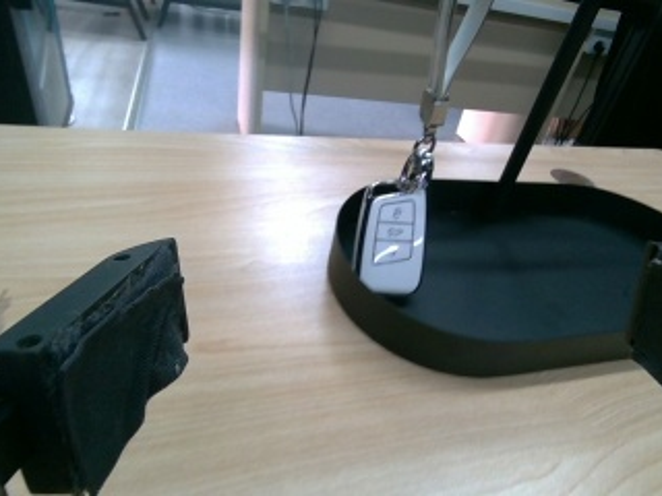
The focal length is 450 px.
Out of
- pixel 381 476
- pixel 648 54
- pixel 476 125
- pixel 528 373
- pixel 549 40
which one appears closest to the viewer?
pixel 381 476

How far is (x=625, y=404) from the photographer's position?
0.227 metres

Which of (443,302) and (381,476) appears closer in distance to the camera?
(381,476)

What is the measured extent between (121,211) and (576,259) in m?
0.324

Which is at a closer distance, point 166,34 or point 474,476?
point 474,476

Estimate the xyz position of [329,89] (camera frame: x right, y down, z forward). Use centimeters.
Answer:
(-0.1, -53.7, 152.7)

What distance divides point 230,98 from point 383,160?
7.108 ft

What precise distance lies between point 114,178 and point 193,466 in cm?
22.9

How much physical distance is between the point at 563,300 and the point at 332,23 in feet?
4.378

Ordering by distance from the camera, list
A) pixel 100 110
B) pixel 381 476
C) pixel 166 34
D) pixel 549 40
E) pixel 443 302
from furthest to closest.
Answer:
pixel 166 34, pixel 100 110, pixel 549 40, pixel 443 302, pixel 381 476

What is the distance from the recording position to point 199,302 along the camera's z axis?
9.64 inches

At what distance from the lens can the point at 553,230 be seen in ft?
1.168

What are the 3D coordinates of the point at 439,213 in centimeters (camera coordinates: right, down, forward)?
(8.4, -2.6, 34.1)

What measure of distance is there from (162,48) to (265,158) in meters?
2.925

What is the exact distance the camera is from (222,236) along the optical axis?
0.964 ft

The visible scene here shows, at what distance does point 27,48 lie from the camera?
46.32 inches

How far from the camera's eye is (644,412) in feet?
0.735

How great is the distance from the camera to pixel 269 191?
34.8 centimetres

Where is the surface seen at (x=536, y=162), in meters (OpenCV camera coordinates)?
(0.229, -0.096, 0.485)

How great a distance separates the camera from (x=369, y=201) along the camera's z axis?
0.257 m

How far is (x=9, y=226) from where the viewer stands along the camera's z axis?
0.274m
